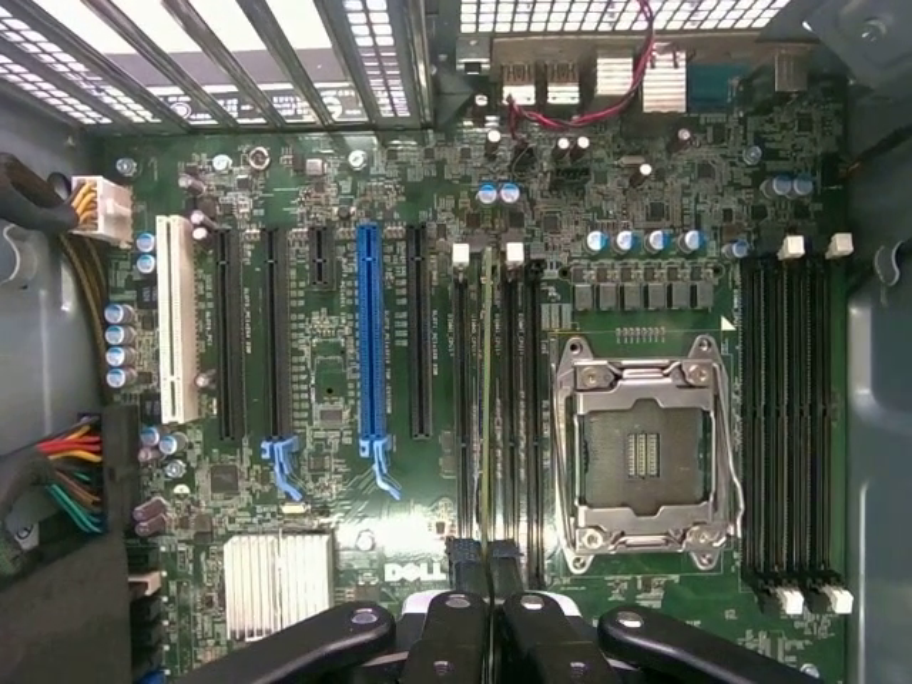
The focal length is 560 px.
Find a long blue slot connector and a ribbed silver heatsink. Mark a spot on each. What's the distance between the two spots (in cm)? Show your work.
Long blue slot connector: at (366, 344), depth ~ 23.7 cm
Ribbed silver heatsink: at (278, 576), depth ~ 23.6 cm
Difference across the image ~ 10.5 cm
Depth difference = 23.7 - 23.6 = 0.1 cm
Straight-line distance = sqrt(difference across the image**2 + depth difference**2) = sqrt(10.5**2 + 0.1**2) = 10.5 cm
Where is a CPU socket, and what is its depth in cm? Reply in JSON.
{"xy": [641, 455], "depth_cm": 24.2}
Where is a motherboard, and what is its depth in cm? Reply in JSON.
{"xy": [328, 429], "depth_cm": 24.5}
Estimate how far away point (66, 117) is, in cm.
22.2
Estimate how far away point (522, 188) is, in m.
0.243
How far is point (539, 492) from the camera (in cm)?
24.4
